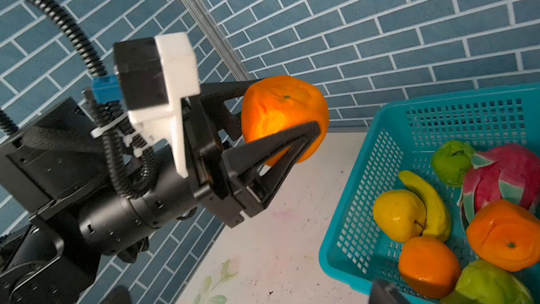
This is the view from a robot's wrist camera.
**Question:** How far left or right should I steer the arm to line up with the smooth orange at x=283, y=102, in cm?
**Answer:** Right by 3.2 centimetres.

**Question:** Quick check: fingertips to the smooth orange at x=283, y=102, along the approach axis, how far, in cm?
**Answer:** About 15.2 centimetres.

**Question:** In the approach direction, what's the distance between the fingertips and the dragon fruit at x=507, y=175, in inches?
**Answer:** About 9.9 inches.

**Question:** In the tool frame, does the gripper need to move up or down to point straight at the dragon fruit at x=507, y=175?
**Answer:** Down.

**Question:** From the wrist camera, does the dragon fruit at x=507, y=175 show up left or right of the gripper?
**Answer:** Right.

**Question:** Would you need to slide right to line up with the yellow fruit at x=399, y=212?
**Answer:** Yes.

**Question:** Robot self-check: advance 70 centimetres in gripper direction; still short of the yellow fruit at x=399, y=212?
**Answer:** No.

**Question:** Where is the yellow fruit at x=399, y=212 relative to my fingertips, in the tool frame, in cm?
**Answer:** Right by 24.4 centimetres, down by 21.9 centimetres, forward by 28.7 centimetres.

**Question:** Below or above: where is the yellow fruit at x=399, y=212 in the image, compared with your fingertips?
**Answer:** Above.

